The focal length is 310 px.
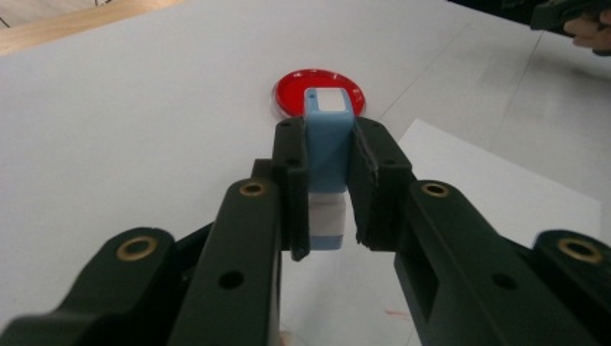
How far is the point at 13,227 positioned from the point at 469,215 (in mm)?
220

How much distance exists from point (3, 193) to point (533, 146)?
39.0 cm

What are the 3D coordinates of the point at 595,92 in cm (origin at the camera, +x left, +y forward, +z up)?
(-32.9, 35.2, 9.1)

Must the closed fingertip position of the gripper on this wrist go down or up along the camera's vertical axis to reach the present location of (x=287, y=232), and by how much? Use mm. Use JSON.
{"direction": "down", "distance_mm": 21}

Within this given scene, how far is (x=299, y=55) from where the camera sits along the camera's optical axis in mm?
332

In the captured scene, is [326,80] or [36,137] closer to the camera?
[36,137]

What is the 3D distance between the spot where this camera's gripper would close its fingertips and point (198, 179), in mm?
124

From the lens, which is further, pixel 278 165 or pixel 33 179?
pixel 33 179

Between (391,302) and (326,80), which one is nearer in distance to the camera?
(391,302)

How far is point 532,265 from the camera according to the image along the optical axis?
64mm

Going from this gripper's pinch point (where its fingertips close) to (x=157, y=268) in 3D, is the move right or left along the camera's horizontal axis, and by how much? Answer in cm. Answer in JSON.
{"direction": "left", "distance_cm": 3.1}

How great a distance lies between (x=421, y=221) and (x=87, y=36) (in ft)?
1.21

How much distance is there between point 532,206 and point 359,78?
18.6 cm

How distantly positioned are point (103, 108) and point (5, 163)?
0.232ft

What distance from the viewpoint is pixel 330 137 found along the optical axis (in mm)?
105

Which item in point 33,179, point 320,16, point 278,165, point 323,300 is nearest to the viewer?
point 278,165

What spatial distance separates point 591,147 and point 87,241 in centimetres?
39.9

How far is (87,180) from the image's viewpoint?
19.4 centimetres

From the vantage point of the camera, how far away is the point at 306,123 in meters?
0.10

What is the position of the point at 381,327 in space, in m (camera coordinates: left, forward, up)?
(-0.038, 0.157, -0.078)

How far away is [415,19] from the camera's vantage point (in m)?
0.44

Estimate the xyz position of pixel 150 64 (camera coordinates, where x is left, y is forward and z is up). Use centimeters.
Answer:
(14.4, 28.9, 10.1)

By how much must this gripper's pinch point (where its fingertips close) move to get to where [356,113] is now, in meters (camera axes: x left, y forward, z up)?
(-0.036, 0.144, 0.044)

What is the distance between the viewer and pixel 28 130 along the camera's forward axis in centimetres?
21.6

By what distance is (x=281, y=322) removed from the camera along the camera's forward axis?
0.502 feet

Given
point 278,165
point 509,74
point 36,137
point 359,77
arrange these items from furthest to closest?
point 509,74 > point 359,77 > point 36,137 > point 278,165

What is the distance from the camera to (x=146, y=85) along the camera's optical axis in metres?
0.27
